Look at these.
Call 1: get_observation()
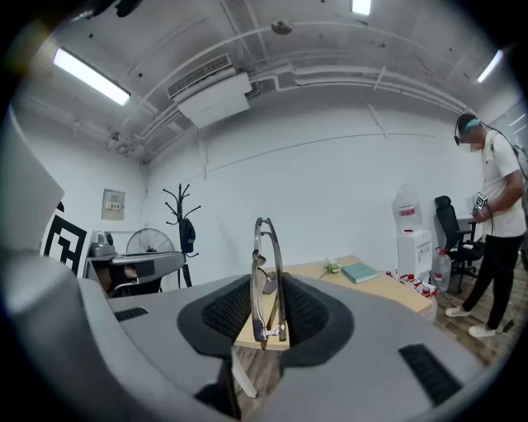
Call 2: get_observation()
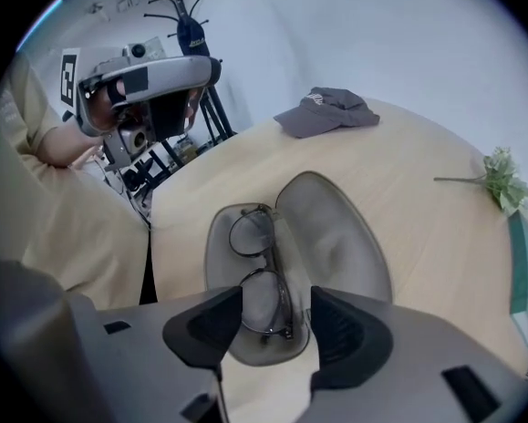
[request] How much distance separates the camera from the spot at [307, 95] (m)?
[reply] 0.29 meters.
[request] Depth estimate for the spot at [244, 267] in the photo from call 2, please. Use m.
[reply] Estimated at 0.15 meters.
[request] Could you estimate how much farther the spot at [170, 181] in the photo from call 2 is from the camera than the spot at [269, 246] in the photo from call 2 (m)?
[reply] My estimate is 0.22 meters.
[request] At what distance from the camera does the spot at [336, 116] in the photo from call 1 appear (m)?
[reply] I'd say 1.49 meters.
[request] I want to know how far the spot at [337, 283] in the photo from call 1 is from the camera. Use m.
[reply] Maybe 0.74 meters.
